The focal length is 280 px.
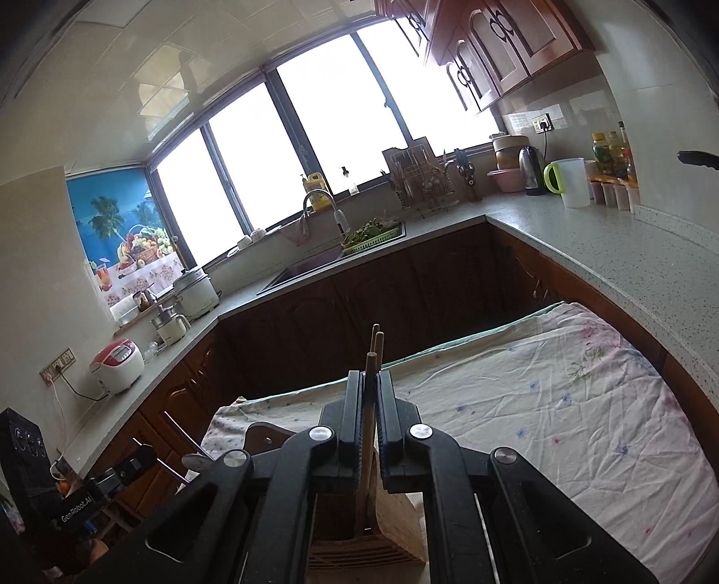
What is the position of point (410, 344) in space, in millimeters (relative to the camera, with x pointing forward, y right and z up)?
(1316, 219, -176)

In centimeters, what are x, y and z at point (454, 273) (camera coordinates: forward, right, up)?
(113.2, 37.7, 14.7)

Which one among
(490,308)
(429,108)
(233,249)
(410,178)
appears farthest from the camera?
(233,249)

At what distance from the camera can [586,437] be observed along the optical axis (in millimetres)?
205

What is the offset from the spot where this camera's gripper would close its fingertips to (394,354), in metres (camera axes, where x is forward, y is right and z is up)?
(1.221, 0.141, -0.193)

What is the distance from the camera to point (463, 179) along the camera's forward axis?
1282 millimetres

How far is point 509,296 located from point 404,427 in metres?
1.13

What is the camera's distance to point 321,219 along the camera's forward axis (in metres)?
1.62

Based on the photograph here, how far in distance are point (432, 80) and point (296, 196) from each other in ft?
4.14

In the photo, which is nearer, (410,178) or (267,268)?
(410,178)

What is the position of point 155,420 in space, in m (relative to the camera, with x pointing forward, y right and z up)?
(0.818, -0.856, -0.457)

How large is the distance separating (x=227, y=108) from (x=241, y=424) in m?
2.21

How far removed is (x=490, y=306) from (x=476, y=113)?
1054 millimetres

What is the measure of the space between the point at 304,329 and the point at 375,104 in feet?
4.89

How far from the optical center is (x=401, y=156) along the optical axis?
1.29 meters

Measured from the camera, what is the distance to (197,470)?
0.17 metres

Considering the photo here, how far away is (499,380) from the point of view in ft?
1.15

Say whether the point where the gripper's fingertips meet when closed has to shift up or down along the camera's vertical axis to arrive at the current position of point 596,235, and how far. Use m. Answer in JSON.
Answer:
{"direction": "up", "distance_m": 0.209}

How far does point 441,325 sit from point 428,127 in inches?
50.10

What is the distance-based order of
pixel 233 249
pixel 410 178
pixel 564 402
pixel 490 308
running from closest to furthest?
pixel 564 402 → pixel 490 308 → pixel 410 178 → pixel 233 249

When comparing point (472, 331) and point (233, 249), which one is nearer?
point (472, 331)

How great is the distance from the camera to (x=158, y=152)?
160.4cm

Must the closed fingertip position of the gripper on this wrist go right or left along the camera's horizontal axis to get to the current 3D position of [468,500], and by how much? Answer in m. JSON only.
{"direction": "right", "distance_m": 0.022}

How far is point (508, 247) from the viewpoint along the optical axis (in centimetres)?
85.9

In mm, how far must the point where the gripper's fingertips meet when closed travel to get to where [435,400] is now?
280

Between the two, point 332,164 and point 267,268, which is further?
point 267,268

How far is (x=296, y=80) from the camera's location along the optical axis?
1411 mm
